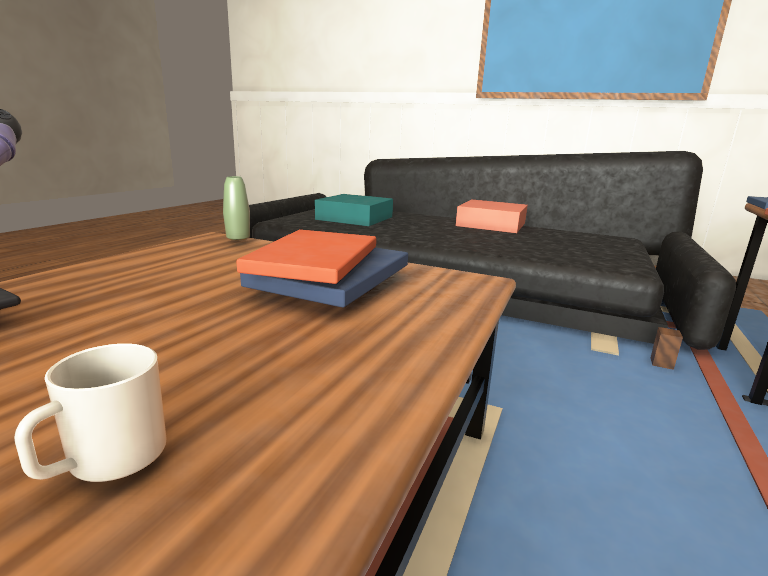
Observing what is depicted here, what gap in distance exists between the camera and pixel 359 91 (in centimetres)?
372.4

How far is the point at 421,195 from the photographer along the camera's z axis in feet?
10.33

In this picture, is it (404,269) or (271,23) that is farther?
(271,23)

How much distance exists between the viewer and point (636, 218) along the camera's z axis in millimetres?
2673

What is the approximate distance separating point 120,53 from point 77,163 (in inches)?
55.17

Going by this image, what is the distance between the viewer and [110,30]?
5.05 metres

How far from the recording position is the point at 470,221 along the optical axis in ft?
8.68

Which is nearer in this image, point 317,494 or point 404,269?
point 317,494

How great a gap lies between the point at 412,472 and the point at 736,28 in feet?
11.47

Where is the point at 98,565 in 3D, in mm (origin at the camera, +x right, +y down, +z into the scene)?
(-225, 219, 354)

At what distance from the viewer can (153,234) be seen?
3.45 meters

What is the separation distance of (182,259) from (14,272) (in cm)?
199.4

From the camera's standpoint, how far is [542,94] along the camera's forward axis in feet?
10.16

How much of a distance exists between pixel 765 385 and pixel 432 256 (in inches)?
51.29

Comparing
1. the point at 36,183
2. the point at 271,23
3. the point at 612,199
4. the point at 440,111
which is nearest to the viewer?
the point at 612,199

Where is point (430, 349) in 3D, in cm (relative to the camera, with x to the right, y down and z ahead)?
(7.6, 10.1, 73.5)

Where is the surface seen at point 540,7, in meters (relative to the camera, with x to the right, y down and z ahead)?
(1.033, -1.851, 2.959)

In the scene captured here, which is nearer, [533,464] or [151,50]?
[533,464]

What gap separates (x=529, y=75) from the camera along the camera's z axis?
3.10m

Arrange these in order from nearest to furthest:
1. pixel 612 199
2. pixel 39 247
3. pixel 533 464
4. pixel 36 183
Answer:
pixel 533 464
pixel 612 199
pixel 39 247
pixel 36 183

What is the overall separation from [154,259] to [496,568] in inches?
41.70

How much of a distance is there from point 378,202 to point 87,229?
245.0cm

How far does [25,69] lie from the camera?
4371 millimetres
